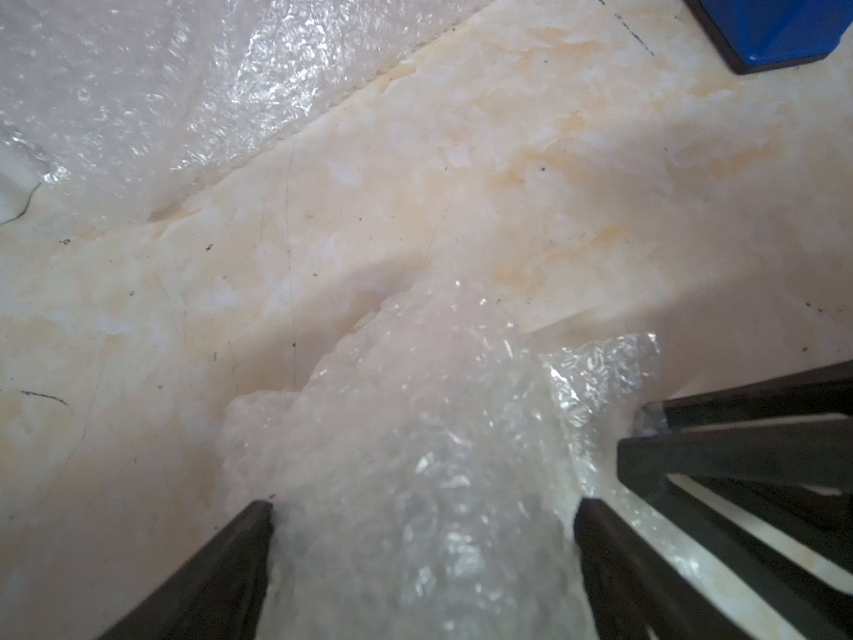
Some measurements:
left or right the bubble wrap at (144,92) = left
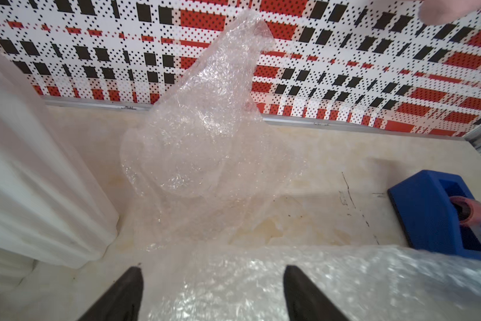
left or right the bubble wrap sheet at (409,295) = right
